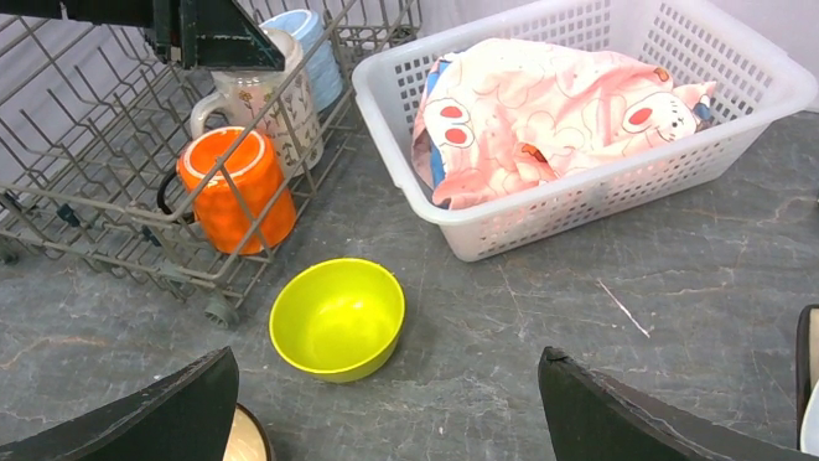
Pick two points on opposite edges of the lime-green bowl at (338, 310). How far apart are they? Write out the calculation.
True size ≈ 10.8 cm
Edges: (311, 374), (364, 260)
Size in the image = √((364 − 311)² + (374 − 260)²) = 126 px
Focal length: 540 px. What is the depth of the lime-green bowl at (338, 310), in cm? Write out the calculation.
Distance from the camera = focal length × true size / size in the image = 540 × 10.8 / 126 = 46.3 cm
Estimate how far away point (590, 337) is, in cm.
44.5
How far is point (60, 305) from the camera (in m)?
0.571
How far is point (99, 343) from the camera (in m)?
0.531
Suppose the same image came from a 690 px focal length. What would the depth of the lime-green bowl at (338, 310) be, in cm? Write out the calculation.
Distance from the camera = focal length × true size / size in the image = 690 × 10.8 / 126 = 59.1 cm
